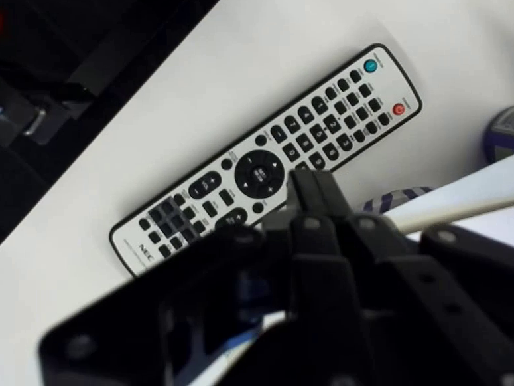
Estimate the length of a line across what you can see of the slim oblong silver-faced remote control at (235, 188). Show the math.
Physical size: about 21.2 cm
Endpoints: (124, 264), (404, 73)
Apparent size = sqrt((404 - 124)^2 + (264 - 73)^2) = 339 px
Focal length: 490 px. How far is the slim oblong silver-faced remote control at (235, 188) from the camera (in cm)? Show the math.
Distance = focal length * physical size / apparent size = 490 * 21.2 / 339 = 30.6 cm
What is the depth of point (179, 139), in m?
0.309
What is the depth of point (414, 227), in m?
0.258
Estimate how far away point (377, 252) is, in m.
0.112
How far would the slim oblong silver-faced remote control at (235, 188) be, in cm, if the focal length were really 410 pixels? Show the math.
Distance = focal length * physical size / apparent size = 410 * 21.2 / 339 = 25.6 cm
